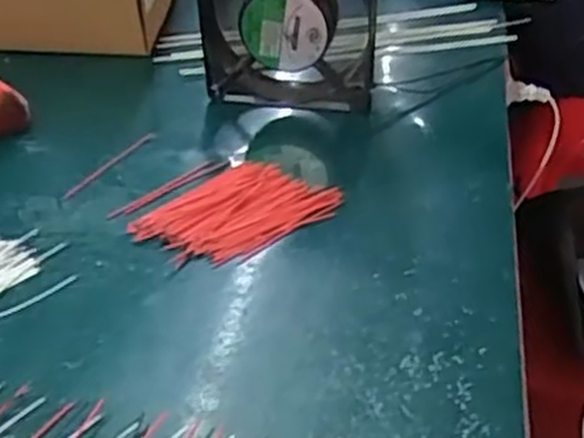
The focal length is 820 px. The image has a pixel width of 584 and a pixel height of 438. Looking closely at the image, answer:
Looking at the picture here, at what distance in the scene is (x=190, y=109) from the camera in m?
0.590

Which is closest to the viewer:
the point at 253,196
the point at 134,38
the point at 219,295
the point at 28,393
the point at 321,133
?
the point at 28,393

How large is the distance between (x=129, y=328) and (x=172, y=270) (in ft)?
0.153

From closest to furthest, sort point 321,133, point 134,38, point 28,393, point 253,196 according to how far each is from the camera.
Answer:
point 28,393 < point 253,196 < point 321,133 < point 134,38

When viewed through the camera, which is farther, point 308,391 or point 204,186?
point 204,186

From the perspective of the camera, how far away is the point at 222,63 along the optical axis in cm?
59.7

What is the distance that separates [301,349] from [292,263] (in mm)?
65

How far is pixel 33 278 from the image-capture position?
0.452m

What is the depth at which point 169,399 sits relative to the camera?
0.377 metres

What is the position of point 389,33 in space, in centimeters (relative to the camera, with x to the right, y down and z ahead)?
(8.1, -15.2, 67.2)

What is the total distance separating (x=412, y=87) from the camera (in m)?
0.613

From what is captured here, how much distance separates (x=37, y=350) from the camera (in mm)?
406

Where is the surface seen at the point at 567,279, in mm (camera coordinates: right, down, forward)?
(250, 55, 731)

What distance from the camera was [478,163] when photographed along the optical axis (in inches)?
21.34

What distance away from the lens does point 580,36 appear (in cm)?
105.5

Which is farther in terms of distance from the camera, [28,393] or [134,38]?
[134,38]

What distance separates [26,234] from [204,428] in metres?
0.183

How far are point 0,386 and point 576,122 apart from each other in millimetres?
1029

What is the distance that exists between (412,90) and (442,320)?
0.245 meters

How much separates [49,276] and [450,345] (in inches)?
8.67

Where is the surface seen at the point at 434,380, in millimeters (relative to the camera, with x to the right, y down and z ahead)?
(68, 78, 386)

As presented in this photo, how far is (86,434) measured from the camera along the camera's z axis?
0.363 meters

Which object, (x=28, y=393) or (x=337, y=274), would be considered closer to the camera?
(x=28, y=393)
